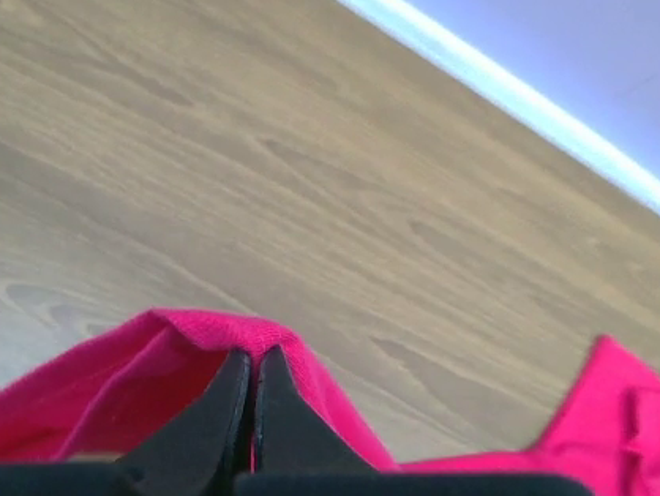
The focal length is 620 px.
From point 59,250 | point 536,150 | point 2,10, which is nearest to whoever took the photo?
point 59,250

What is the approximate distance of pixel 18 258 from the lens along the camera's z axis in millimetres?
345

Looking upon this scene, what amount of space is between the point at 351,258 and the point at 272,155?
3.52 inches

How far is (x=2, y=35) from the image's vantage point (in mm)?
381

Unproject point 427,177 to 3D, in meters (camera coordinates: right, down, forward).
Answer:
(0.072, -0.052, 0.477)

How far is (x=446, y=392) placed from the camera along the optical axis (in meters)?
0.429

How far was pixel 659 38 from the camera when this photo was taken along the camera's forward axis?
464mm

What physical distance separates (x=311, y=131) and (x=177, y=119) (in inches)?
3.78

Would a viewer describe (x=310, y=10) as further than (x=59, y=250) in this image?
Yes

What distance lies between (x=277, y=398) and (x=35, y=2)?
0.391 m

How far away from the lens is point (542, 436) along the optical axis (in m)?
0.448

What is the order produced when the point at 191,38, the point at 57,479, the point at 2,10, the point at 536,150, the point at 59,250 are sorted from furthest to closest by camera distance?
the point at 536,150 > the point at 191,38 > the point at 2,10 > the point at 59,250 > the point at 57,479

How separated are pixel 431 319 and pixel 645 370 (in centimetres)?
19.3

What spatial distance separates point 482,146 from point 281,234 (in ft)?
0.632

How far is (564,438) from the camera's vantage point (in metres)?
0.451

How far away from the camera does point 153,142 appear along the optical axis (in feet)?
1.309

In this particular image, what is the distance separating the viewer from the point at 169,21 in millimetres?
430

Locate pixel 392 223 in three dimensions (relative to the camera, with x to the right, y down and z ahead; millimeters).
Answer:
(44, -17, 452)

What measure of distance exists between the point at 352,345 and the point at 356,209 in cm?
9.7

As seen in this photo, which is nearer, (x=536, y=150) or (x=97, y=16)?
(x=97, y=16)

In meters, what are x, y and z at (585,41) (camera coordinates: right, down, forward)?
(0.191, -0.155, 0.488)

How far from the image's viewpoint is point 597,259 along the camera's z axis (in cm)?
51.9

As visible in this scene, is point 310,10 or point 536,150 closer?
point 310,10
